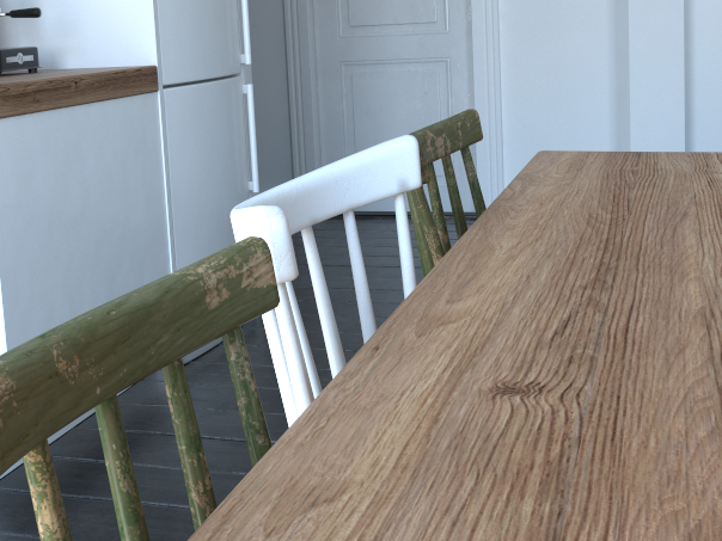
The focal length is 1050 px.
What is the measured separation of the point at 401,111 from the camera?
5.07m

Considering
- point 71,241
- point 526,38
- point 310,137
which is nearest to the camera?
point 71,241

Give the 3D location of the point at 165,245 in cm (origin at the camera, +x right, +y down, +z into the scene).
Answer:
(-55, -7, 297)

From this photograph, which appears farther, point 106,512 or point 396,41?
point 396,41

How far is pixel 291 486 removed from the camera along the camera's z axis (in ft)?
2.01

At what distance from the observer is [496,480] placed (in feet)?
2.01

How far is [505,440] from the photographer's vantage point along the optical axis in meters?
0.67

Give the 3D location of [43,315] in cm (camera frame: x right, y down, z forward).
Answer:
(-72, 10, 240)

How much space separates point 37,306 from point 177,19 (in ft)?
3.27

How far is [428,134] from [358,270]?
44 centimetres

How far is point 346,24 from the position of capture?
5.05 m

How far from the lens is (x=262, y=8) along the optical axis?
16.7ft

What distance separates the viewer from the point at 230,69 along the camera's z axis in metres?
3.30

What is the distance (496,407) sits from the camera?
721mm

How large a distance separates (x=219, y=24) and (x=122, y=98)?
614mm

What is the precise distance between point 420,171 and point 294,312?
0.83 ft

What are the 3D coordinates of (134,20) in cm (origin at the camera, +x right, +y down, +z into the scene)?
(-63, -69, 285)

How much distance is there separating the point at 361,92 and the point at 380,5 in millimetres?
434

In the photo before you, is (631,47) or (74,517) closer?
(74,517)

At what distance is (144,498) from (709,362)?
1.68 m

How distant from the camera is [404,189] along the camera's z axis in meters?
1.19

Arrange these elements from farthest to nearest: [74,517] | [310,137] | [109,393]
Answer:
1. [310,137]
2. [74,517]
3. [109,393]

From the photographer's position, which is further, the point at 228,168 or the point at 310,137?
the point at 310,137
